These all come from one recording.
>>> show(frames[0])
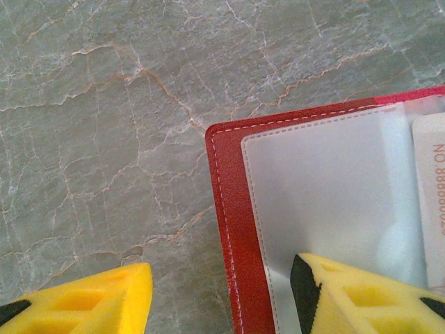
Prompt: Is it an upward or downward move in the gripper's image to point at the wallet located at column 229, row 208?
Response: up

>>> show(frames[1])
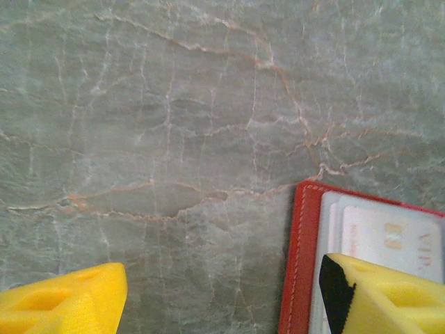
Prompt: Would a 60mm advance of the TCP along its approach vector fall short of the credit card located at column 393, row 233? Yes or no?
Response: no

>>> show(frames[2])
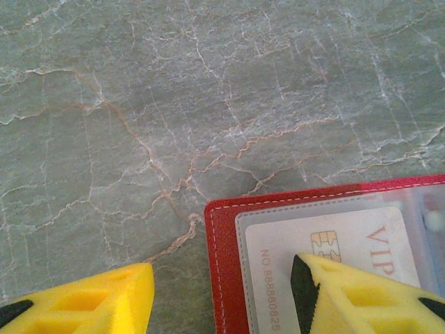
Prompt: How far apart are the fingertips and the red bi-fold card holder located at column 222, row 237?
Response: 13mm

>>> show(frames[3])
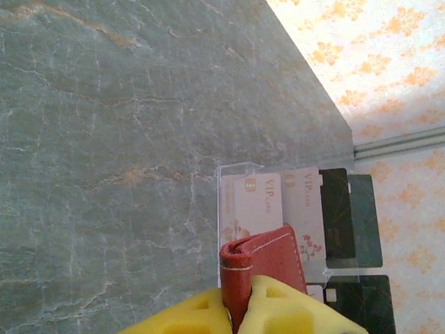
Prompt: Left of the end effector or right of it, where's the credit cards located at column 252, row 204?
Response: right

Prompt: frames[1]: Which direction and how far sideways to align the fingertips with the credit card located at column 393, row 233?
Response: 84mm right

